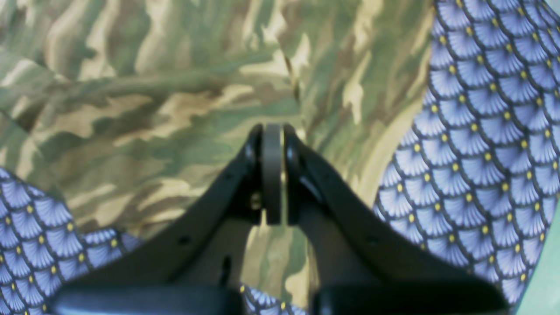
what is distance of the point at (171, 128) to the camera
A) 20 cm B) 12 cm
A
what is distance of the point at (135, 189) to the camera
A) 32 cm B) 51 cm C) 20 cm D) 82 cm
C
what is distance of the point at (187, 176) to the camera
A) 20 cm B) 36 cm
A
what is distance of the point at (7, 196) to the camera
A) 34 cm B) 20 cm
B
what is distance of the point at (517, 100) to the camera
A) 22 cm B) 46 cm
A
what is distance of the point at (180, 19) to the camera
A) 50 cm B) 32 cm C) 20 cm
C
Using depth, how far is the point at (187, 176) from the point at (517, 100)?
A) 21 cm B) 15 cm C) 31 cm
C
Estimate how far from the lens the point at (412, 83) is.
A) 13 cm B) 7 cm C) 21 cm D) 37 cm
C
